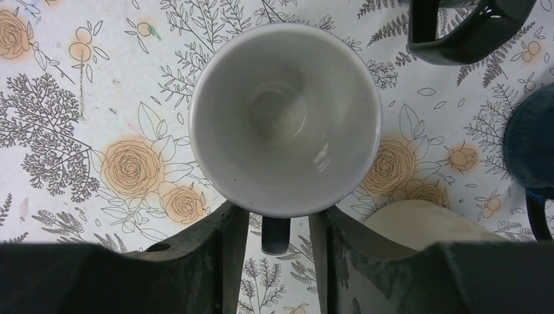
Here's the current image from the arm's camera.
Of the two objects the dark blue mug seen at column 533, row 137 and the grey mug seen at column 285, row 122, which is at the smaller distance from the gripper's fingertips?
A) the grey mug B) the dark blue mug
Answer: A) the grey mug
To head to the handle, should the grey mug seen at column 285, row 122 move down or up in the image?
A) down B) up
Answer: A) down
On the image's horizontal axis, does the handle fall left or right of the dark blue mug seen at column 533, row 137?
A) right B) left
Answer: B) left
